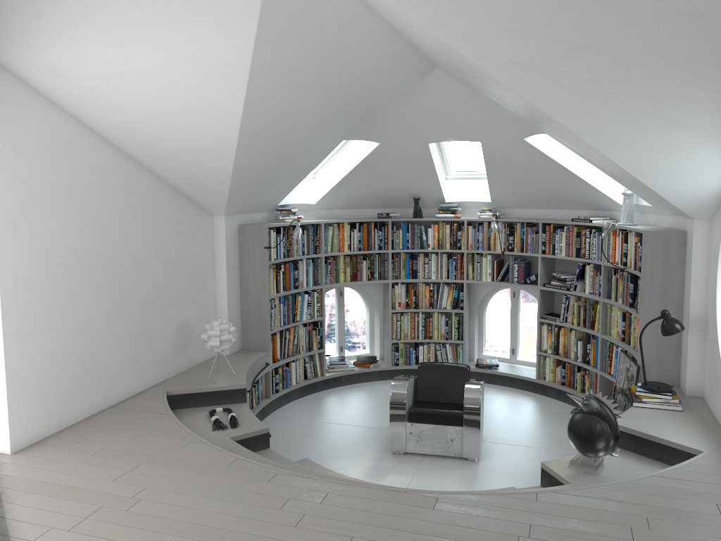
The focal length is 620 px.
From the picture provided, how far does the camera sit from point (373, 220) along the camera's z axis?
25.2ft

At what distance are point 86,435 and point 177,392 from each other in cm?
106

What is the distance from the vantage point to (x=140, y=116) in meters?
4.49

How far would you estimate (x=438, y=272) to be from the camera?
26.3ft

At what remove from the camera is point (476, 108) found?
20.2 ft

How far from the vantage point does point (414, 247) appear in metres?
7.85

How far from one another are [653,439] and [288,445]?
321 cm

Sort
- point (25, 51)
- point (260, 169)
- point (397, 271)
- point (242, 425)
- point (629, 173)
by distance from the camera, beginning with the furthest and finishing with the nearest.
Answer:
point (397, 271)
point (260, 169)
point (242, 425)
point (629, 173)
point (25, 51)

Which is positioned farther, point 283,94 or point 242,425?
point 242,425

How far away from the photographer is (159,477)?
3.81m

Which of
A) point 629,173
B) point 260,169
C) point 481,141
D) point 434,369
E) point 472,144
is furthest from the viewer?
point 472,144

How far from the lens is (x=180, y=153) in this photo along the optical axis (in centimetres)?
505

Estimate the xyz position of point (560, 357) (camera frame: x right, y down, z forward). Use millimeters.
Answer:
(2268, 1201, 7093)

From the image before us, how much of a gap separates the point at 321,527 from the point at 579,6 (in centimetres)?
286

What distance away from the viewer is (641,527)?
10.6ft

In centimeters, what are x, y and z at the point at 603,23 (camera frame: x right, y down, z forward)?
(115, -108, 296)

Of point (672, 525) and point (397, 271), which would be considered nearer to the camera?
point (672, 525)

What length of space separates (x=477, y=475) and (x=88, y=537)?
10.6 ft

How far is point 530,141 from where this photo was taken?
6.28 metres

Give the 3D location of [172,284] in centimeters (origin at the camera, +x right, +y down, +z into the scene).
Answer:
(-175, 31, 583)

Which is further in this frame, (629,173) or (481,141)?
(481,141)

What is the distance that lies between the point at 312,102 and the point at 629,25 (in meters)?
2.50

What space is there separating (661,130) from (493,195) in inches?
149
